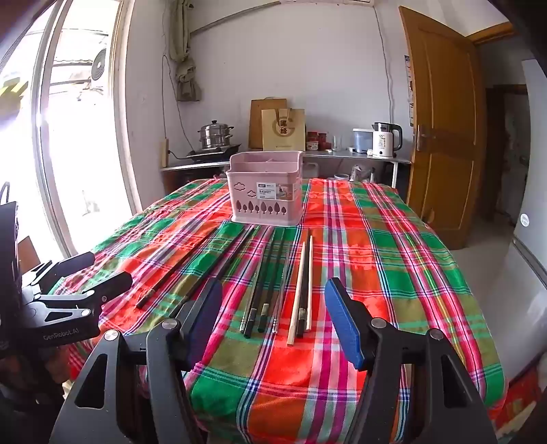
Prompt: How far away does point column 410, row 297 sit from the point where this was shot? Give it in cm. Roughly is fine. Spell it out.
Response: twenty-two centimetres

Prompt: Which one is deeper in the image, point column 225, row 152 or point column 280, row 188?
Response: point column 225, row 152

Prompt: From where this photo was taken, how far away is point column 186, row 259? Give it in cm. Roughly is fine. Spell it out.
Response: thirty-three centimetres

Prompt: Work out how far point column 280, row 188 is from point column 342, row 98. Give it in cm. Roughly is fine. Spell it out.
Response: one hundred fifty-four centimetres

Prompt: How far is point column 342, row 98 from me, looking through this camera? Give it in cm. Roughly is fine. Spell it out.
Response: one hundred forty-two centimetres

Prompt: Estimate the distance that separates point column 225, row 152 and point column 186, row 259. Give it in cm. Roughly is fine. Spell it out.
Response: one hundred twenty-five centimetres

